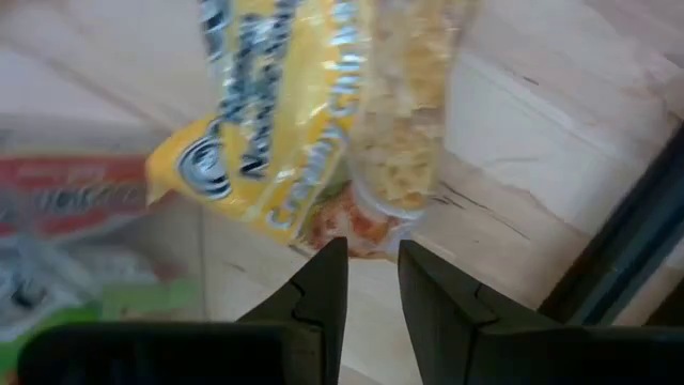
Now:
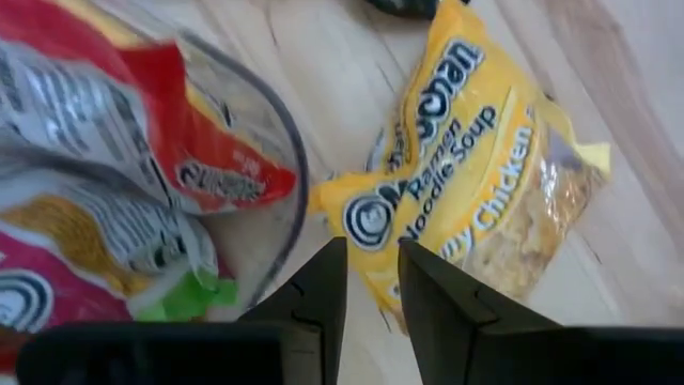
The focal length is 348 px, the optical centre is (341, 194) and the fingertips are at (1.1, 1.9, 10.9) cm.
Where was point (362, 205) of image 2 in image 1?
[194, 155]
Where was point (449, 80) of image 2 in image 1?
out of view
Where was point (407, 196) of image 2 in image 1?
[228, 124]
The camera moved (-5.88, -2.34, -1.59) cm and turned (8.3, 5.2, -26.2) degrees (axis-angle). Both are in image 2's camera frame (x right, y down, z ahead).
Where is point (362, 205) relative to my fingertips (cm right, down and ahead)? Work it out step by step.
In image 1: (194, 155)
Lens distortion: small
With the camera's turn undone = (194, 155) rotated by (-8.3, -5.2, 26.2) degrees = (182, 134)
Shift in x = 182 - 362 = -180 px
Pixels from centre = 182 - 341 = -159 px
Depth = (focal length * move right - pixels from centre * move ahead) / shift = (348 * (-5.88) - (-159) * (-1.59)) / (-180) = (-2046.24 - 252.81) / (-180) = -2299.05 / (-180) = 12.8 cm
Right of the camera = (x - centre x) * depth / focal length = (362 - 341) * 12.8 / 348 = 0.8 cm
Down from the camera = (y - centre y) * depth / focal length = (205 - 194) * 12.8 / 348 = 0.4 cm
From the fingertips = (right, down, depth) - fingertips = (0.8, 0.4, 12.8) - (1.1, 1.9, 10.9) = (-0.3, -1.5, 1.9) cm
Between the fingers? no
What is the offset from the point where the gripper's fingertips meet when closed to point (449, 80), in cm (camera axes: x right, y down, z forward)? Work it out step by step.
In image 1: out of view, so can't triangulate
Depth: about 13.6 cm
Right of the camera = (x - centre x) * depth / focal length = (449 - 341) * 13.6 / 348 = 4.2 cm
Down from the camera = (y - centre y) * depth / focal length = (80 - 194) * 13.6 / 348 = -4.5 cm
From the fingertips = (right, down, depth) - fingertips = (4.2, -4.5, 13.6) - (1.1, 1.9, 10.9) = (3.1, -6.4, 2.7) cm
Between the fingers? no
